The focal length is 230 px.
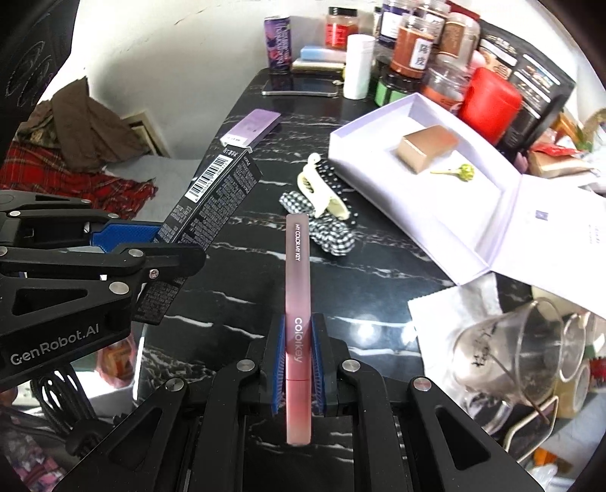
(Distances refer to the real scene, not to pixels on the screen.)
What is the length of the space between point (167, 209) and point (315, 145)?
51.6cm

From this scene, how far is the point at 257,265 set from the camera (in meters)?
0.238

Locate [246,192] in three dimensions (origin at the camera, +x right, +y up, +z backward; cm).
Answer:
(-3.1, 3.9, -13.2)

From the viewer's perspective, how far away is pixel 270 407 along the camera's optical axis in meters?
0.062

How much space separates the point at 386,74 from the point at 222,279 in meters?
0.401

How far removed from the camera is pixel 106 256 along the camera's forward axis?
0.064 m

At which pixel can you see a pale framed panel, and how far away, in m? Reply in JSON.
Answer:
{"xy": [146, 131], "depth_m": 0.621}

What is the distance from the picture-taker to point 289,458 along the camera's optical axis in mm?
164

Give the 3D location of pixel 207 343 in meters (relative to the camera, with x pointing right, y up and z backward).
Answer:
(-0.090, -0.085, -0.209)

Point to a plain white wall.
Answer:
(170,75)

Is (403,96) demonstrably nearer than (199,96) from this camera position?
Yes

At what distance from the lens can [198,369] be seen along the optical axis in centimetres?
19.9

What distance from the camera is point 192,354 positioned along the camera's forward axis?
205 millimetres

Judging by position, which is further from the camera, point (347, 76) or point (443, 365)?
point (347, 76)

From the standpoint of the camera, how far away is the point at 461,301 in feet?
0.692

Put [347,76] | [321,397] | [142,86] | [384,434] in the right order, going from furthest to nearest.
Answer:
[142,86]
[347,76]
[321,397]
[384,434]

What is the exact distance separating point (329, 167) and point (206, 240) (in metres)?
0.185

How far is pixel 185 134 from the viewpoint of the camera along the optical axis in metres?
0.671

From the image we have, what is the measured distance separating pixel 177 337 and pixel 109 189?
676 millimetres
